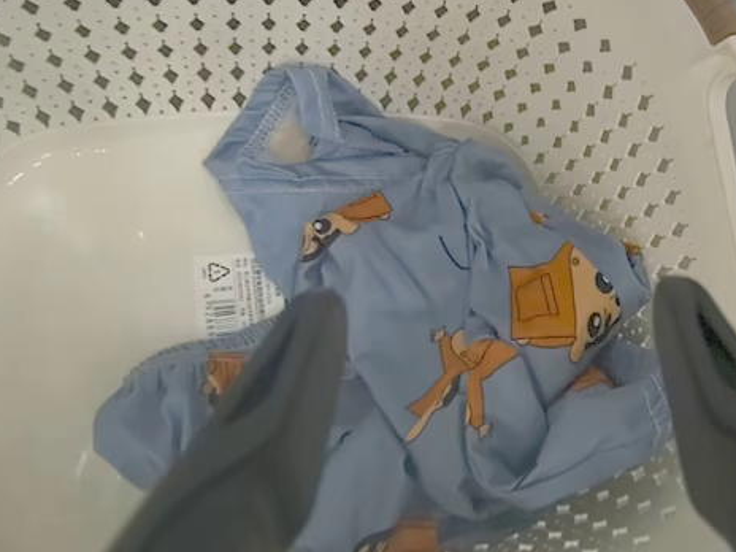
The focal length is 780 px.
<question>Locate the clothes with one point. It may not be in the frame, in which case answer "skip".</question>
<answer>(x=462, y=329)</answer>
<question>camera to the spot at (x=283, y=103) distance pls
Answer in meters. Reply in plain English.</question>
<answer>Estimated at 0.333 m.</answer>
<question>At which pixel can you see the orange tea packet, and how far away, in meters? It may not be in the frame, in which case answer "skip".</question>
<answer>skip</answer>
